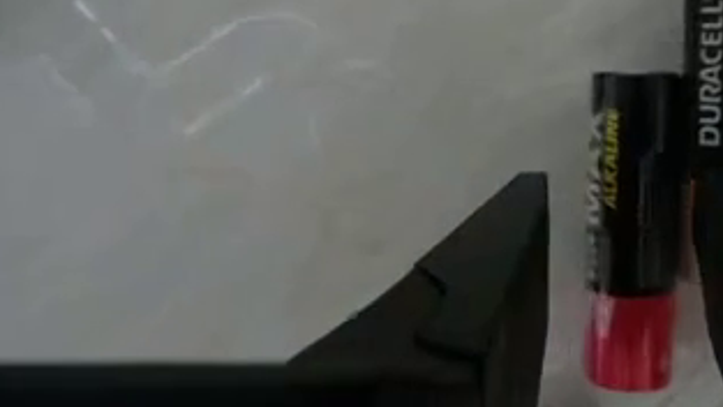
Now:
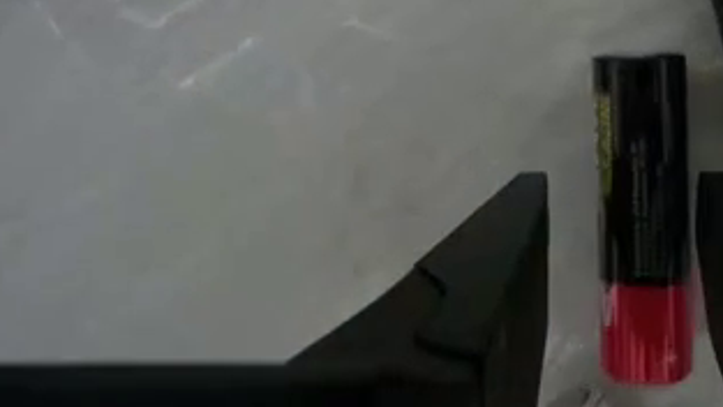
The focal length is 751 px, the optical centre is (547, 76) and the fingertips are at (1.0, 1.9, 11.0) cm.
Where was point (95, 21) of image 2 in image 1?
[100, 72]
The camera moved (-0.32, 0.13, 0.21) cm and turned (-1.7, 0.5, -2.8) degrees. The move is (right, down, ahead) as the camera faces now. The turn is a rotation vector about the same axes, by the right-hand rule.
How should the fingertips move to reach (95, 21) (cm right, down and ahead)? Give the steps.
Same point in image 1: (100, 72)
Lens distortion: small
With the camera's turn undone = (100, 72) rotated by (1.7, -0.5, 2.8) degrees = (92, 27)
Shift in y = 27 - 21 = 6 px, too small to triangulate
Estimated depth ~ 13.1 cm
Right of the camera = (x - centre x) * depth / focal length = (95 - 547) * 13.1 / 751 = -7.9 cm
Down from the camera = (y - centre y) * depth / focal length = (21 - 76) * 13.1 / 751 = -1.0 cm
From the fingertips = (right, down, depth) - fingertips = (-7.9, -1.0, 13.1) - (1.0, 1.9, 11.0) = (-8.9, -2.9, 2.1) cm
If I closed now, would that point be between the fingertips? no
